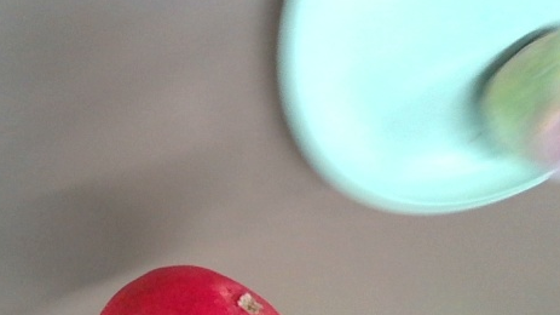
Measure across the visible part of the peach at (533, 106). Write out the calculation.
Actual size ≈ 7.5 cm
Opposite edges: (533, 33), (533, 164)
Size in the image = 164 - 33 = 131 px
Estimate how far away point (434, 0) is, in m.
0.240
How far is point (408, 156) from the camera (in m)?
0.293
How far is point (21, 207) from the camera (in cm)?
29.4
